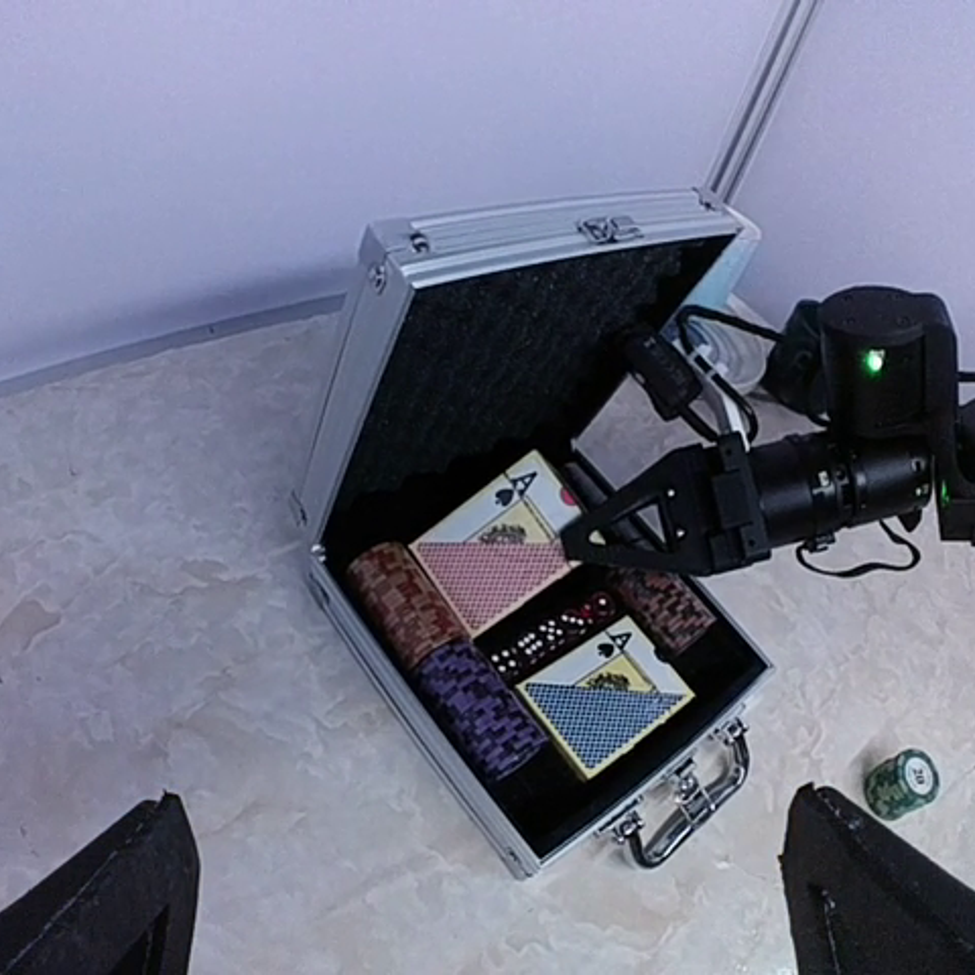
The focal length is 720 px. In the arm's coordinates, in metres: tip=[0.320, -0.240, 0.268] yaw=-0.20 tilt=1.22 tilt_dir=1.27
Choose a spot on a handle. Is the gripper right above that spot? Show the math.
Handle: at (699, 801)
Spot straight below the gripper: (349, 969)
Error right in the image ≈ 0.186 m
Error up in the image ≈ 0.089 m
Image right, in the arm's axes = (cos(yaw), sin(yaw)) = (cos(-0.20), sin(-0.20)) = (0.980, -0.199)
Image up, in the arm's axes = (-sin(yaw), cos(yaw)) = (0.199, 0.980)
Move = error right · image right + error up · image up = 0.186 · (0.980, -0.199) + 0.089 · (0.199, 0.980) = (0.200, 0.050) m
Target = tip + move = (0.320, -0.240) + (0.200, 0.050) = (0.520, -0.190) m
Distance to move = √(0.200² + 0.050²) = 0.206 m
Lined up (within 0.02 m)? 0.206 ≥ 0.02, so no
